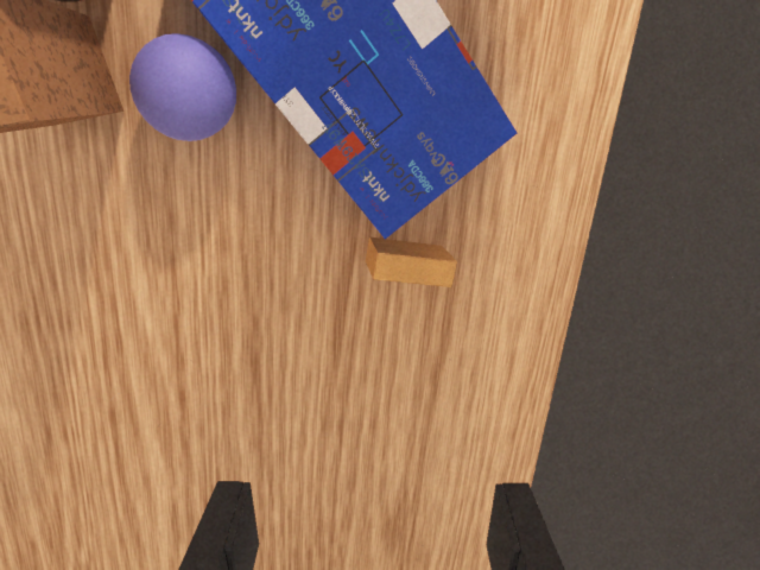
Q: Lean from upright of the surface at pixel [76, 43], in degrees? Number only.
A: 0
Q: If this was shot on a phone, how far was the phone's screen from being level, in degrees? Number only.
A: 23
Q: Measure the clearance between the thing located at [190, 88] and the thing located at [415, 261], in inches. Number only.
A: 4.7
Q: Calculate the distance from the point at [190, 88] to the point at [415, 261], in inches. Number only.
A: 6.6
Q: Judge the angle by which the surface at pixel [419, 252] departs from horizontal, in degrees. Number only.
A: 89
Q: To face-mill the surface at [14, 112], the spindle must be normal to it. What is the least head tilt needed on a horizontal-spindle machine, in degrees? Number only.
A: 90
